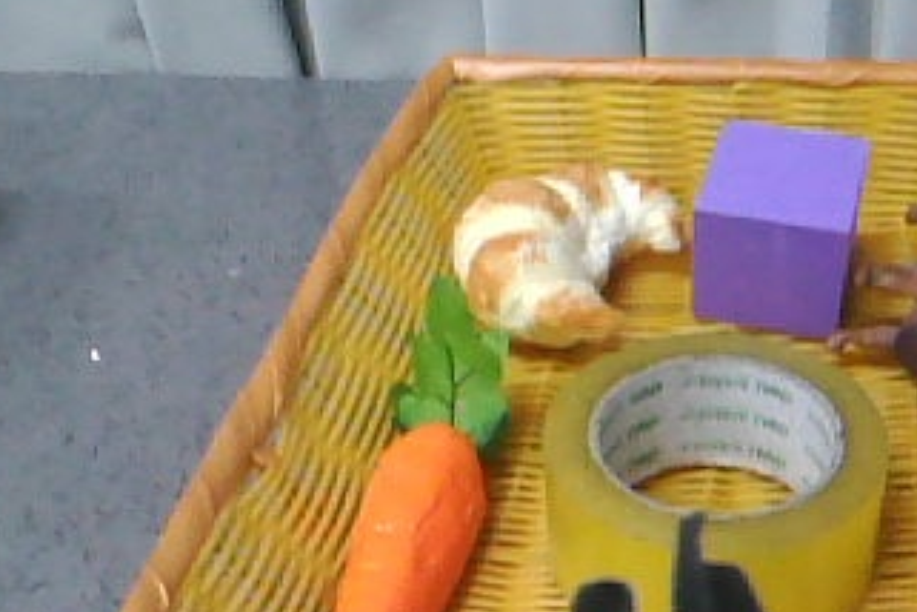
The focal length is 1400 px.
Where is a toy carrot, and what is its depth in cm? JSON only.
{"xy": [424, 504], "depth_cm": 44.9}
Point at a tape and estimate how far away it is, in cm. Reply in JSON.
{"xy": [727, 401], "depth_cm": 48.7}
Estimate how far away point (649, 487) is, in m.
0.500
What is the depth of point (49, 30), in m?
0.807
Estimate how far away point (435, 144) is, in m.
0.594
